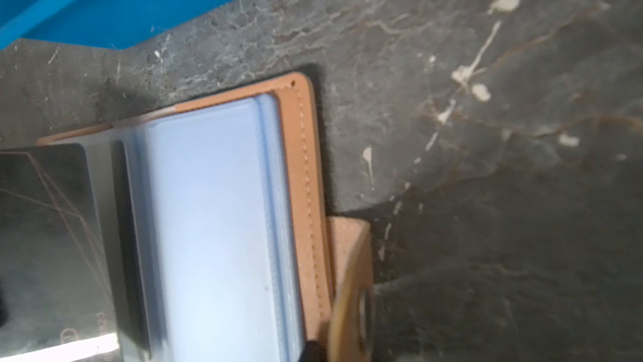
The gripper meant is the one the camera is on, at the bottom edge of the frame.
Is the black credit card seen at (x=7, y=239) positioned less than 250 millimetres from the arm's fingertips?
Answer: yep
